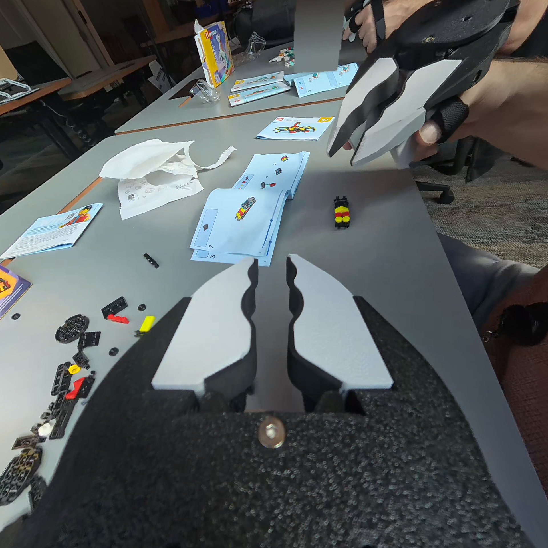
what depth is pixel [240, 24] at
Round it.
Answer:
About 1.10 meters.
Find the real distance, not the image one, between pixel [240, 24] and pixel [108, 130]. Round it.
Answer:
Looks like 2.38 meters.
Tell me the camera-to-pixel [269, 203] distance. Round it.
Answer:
Estimated at 0.29 meters.
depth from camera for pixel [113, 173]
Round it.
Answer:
0.37 meters from the camera.
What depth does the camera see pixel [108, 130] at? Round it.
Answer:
Close to 2.64 meters.
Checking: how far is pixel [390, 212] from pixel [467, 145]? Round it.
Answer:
roughly 0.85 meters
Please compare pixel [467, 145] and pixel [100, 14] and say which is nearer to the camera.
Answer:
pixel [467, 145]
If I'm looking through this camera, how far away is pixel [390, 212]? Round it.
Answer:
About 0.27 meters.
